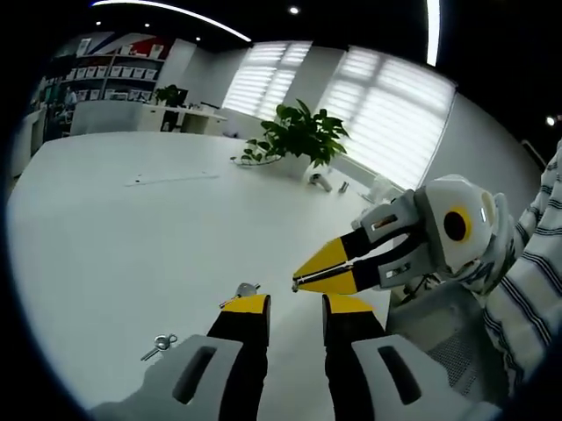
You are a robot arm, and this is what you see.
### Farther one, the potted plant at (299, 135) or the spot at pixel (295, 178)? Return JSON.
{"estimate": "spot at pixel (295, 178)"}

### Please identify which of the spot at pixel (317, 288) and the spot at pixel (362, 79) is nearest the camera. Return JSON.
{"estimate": "spot at pixel (317, 288)"}

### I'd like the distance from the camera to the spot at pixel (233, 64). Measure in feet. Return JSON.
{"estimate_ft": 10.4}

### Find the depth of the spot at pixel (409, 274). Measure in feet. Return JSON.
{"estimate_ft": 0.5}

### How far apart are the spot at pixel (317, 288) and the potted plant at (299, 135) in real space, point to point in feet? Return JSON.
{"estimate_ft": 2.4}

